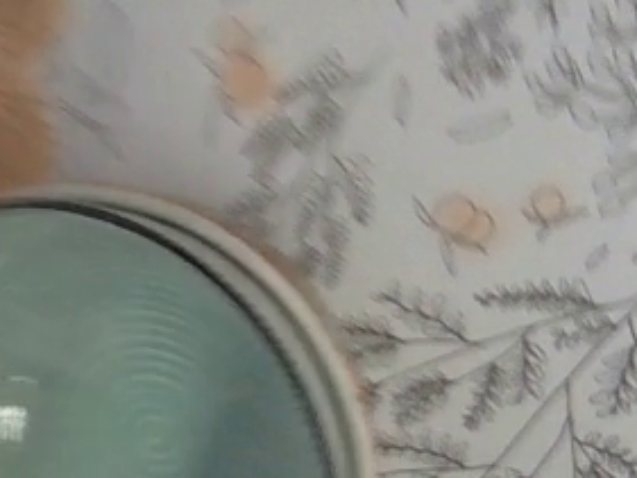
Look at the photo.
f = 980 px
### How far from the camera would you say the surface at (585,297) is, in inches?
9 inches

### Depth of the surface at (132,474) from the viewer, in inches?
9 inches

### depth of the surface at (103,164)
(Unit: inches)
10 inches

### Calculate the distance from the surface at (624,257) to the surface at (318,141). (Unit: inches)
3 inches

### Could you estimate how far the surface at (418,245) is from the camera, in inches?
9 inches

### the camera and the surface at (318,141) less than 20 inches apart?
yes

